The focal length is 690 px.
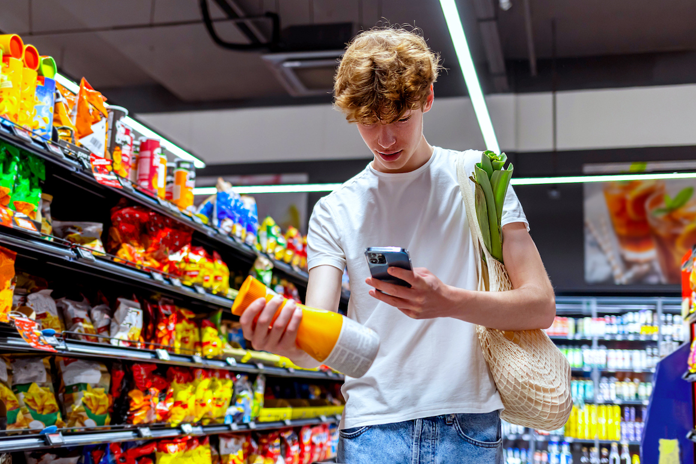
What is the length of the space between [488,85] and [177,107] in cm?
438

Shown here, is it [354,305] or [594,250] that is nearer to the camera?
[354,305]

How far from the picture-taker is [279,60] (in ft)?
18.6

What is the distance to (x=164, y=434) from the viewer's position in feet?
11.1

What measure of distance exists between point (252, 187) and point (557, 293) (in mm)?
4447

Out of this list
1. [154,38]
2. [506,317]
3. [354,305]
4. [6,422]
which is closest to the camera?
[506,317]

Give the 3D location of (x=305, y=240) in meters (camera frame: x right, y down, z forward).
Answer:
(-0.38, 0.07, 6.05)

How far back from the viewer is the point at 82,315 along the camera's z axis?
10.2 ft

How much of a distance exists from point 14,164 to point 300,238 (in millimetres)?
3088

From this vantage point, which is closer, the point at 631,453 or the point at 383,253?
the point at 383,253

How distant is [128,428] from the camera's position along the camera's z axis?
3202 mm

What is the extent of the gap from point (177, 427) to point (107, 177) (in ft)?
4.57

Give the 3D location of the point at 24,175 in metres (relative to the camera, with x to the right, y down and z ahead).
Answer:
(-1.26, -0.22, 2.67)

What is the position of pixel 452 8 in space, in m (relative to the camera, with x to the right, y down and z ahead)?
(0.54, -1.15, 3.56)

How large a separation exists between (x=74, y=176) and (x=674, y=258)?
800 cm

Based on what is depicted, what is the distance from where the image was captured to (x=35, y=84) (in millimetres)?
2646

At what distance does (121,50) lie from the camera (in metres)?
8.43

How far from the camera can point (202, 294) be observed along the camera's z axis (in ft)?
12.5

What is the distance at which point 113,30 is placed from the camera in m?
7.89

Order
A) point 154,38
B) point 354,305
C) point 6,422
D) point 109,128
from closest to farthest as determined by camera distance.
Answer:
point 354,305, point 6,422, point 109,128, point 154,38

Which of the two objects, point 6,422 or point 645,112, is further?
point 645,112

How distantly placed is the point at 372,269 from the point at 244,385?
3.50 m

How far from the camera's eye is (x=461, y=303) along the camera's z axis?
125 centimetres
